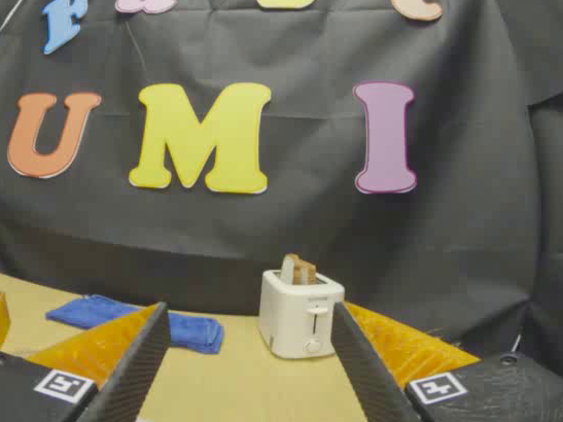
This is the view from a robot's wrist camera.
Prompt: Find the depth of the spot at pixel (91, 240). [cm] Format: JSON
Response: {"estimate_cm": 75.0}

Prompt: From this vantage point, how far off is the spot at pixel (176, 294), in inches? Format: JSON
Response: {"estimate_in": 30.6}

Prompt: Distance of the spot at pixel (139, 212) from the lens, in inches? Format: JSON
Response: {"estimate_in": 30.2}

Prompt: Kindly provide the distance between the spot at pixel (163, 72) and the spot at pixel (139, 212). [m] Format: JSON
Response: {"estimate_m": 0.439}

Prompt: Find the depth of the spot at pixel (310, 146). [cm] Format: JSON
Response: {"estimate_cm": 76.3}

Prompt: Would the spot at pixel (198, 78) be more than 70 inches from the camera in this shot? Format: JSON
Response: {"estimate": false}

